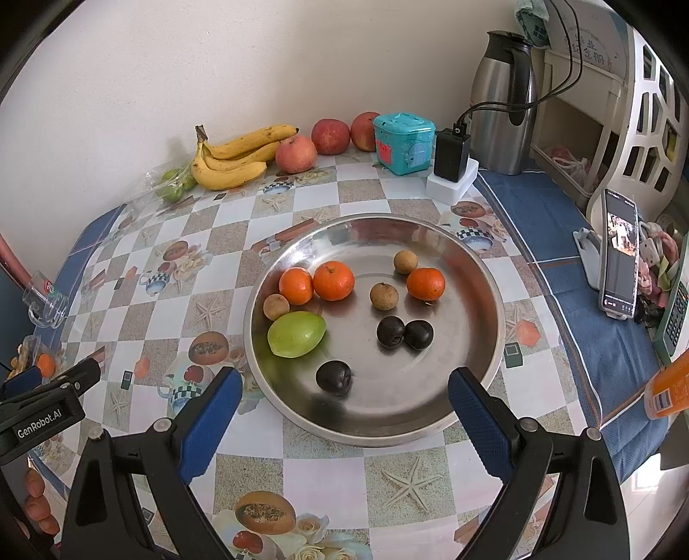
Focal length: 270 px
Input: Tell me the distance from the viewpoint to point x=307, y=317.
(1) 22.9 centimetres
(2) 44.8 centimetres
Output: 1
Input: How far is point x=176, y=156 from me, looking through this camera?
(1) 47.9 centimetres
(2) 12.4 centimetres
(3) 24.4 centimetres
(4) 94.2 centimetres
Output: 1
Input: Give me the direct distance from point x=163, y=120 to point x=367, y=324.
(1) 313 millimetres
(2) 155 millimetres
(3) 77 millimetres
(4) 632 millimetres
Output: 4
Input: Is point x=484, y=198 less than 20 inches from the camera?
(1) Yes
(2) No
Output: 1
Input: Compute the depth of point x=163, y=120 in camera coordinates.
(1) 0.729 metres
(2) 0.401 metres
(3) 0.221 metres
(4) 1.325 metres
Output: 2
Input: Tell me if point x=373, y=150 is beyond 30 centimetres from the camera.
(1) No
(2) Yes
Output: 2
